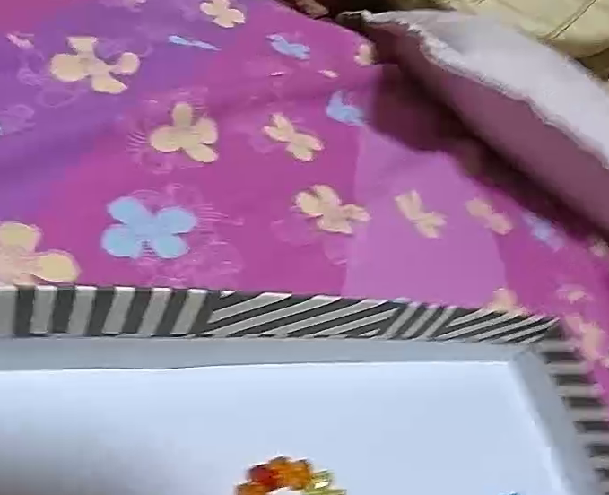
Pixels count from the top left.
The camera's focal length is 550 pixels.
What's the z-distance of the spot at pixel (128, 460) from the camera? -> roughly 0.139 m
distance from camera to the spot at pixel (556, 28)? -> roughly 0.662 m
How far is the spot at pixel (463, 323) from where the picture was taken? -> roughly 0.215 m
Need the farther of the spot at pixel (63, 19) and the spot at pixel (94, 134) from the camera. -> the spot at pixel (63, 19)
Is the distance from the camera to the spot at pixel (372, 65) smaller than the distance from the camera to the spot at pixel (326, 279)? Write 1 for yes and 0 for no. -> 0
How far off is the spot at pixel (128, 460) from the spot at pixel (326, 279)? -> roughly 0.128 m
